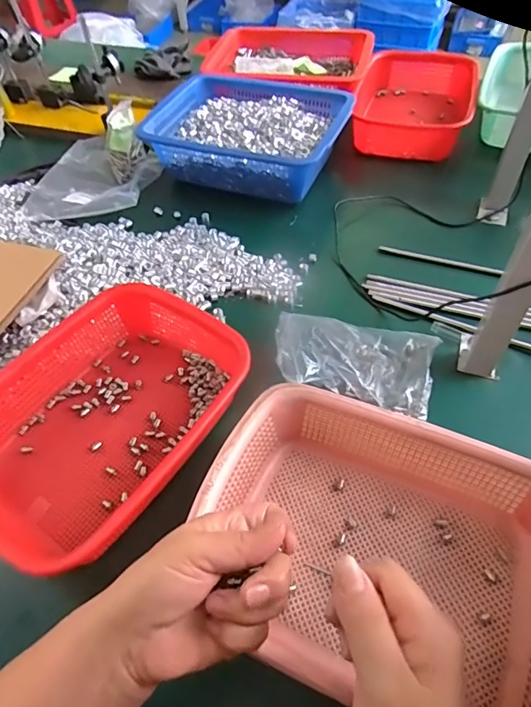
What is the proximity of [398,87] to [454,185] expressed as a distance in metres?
0.329

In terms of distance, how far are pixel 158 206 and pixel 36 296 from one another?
0.865 ft

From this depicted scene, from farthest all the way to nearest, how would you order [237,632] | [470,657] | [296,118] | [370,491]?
[296,118], [370,491], [470,657], [237,632]

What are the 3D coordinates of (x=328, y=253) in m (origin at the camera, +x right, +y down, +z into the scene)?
(0.092, -0.145, 0.680)

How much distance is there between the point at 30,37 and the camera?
3.010ft

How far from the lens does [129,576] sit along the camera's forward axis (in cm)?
27.8

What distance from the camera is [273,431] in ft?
1.508

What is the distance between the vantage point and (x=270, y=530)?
27.9cm

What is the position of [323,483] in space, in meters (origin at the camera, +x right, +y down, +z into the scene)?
(0.058, 0.129, 0.463)

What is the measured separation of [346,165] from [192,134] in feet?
0.911

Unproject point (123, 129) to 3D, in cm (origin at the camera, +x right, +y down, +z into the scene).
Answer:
(-24.5, -38.7, 80.7)

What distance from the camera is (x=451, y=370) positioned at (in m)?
0.555

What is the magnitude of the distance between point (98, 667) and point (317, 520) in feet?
0.770

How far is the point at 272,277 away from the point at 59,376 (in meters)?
0.300

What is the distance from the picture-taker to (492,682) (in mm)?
357

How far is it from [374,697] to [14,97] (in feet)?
3.897

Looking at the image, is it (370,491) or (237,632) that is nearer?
(237,632)

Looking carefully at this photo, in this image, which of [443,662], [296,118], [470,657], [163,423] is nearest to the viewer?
[443,662]

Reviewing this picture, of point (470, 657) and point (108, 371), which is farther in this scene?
point (108, 371)

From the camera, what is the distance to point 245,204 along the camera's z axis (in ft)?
2.582

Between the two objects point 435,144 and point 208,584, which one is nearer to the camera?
point 208,584

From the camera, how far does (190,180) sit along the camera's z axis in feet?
2.599

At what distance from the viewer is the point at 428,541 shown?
16.76 inches
